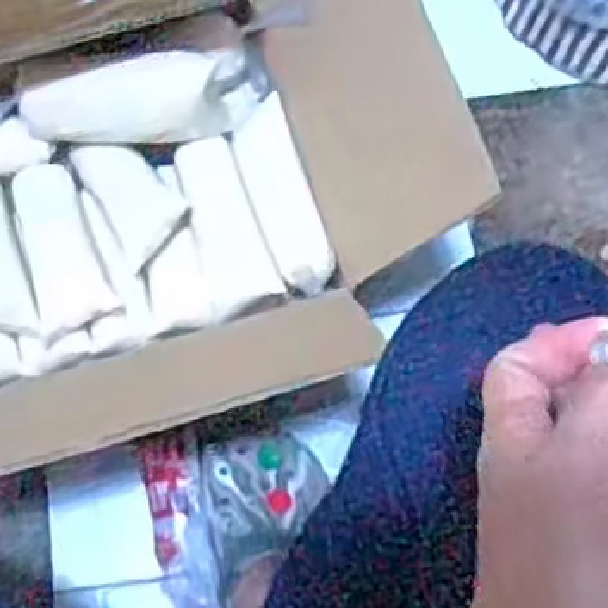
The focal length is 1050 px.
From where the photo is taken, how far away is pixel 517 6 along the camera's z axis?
1014mm

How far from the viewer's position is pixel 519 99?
96.8cm

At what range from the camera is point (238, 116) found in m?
0.80

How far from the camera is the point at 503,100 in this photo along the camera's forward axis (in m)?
0.97

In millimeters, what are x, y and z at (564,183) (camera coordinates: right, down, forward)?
(235, -111, 967)

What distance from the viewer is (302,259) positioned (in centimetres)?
74.0

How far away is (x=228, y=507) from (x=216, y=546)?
0.03 m

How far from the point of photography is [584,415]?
330mm

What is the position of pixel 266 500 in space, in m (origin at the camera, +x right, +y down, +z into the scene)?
(-0.031, 0.155, 0.841)

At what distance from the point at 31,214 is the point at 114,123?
0.09 m

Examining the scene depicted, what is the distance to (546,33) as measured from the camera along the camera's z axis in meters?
1.01

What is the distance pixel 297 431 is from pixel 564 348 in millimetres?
505

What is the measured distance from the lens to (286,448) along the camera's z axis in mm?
850

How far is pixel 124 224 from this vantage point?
0.76m

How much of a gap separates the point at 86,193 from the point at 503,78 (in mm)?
445

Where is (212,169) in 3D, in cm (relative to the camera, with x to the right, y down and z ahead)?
(-6.9, -10.1, 77.4)
